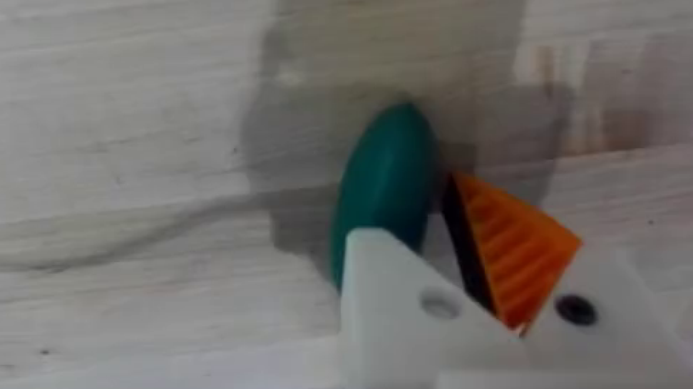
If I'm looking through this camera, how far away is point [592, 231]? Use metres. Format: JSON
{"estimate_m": 0.221}
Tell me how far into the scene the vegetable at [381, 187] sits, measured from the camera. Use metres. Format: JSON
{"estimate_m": 0.182}
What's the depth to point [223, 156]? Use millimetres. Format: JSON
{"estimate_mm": 177}
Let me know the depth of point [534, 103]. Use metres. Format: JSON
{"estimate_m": 0.184}
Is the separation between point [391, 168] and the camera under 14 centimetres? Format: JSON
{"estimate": false}
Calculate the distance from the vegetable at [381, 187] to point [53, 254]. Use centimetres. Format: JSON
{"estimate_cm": 12.4}
